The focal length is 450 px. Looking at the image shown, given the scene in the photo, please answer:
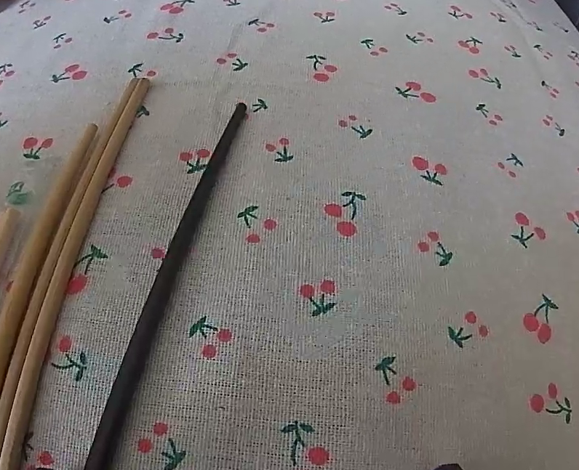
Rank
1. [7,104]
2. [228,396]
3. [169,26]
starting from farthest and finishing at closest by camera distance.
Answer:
1. [169,26]
2. [7,104]
3. [228,396]

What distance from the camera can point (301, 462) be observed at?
104 mm

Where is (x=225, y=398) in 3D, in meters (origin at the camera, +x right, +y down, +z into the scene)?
(-0.017, 0.043, 0.111)

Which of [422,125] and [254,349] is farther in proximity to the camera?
[422,125]

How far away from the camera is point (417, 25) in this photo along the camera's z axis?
0.21 meters

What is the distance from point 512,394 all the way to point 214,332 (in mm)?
91

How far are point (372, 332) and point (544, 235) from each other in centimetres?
8.3

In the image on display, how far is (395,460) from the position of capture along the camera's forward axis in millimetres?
106

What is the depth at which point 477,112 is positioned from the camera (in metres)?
0.18

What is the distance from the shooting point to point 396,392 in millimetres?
116

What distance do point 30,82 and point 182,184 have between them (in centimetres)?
10.3

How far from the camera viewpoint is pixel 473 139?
172 millimetres

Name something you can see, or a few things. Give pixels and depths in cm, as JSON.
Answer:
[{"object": "bamboo chopsticks", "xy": [20, 300], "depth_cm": 11.7}, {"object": "cherry-print table", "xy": [392, 271], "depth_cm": 13.6}]

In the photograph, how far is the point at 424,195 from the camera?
0.503 ft

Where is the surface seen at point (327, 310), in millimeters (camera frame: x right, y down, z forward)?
(11, 21, 127)

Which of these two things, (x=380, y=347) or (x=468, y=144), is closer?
(x=380, y=347)

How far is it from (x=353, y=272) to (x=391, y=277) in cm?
1.2

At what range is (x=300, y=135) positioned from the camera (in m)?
0.16
